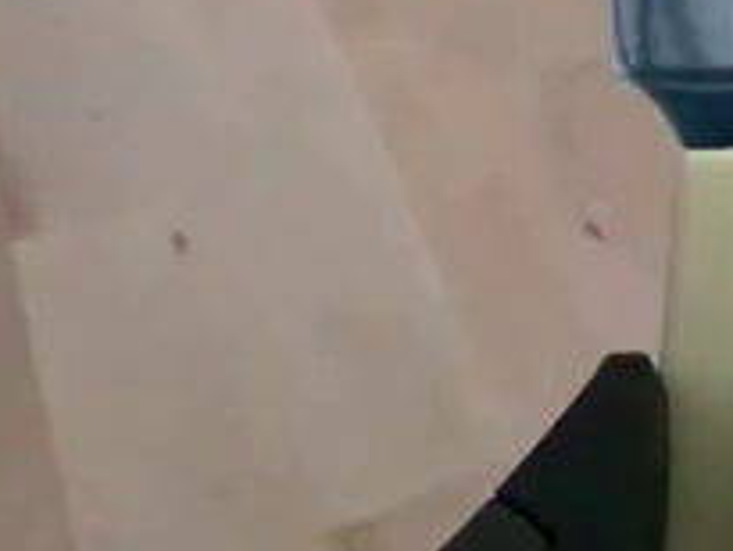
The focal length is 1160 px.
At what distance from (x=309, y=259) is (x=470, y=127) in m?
0.055

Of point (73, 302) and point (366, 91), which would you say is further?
point (366, 91)

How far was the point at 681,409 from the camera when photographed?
0.093 m

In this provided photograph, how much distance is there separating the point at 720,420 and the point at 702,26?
33 mm

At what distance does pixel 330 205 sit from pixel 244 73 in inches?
1.91

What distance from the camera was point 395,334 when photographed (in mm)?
269

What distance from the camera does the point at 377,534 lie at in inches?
9.67

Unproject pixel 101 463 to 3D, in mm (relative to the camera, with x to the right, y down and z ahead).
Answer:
(-53, 39, 259)

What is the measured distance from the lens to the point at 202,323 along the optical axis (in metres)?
0.275

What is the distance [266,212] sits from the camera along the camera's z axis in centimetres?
28.9

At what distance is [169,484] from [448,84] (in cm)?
12.3

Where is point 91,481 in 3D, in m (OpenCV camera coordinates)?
(-0.055, 0.042, 0.258)

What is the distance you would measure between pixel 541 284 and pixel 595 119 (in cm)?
5.2

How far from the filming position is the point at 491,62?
12.16 inches

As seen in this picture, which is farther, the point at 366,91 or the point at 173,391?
the point at 366,91

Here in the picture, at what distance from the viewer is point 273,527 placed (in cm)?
24.9

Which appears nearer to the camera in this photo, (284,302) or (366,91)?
(284,302)

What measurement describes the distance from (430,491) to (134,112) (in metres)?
0.127

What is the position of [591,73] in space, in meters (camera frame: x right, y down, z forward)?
(0.061, -0.055, 0.305)

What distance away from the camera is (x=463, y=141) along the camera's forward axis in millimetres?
295

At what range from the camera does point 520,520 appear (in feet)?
0.234
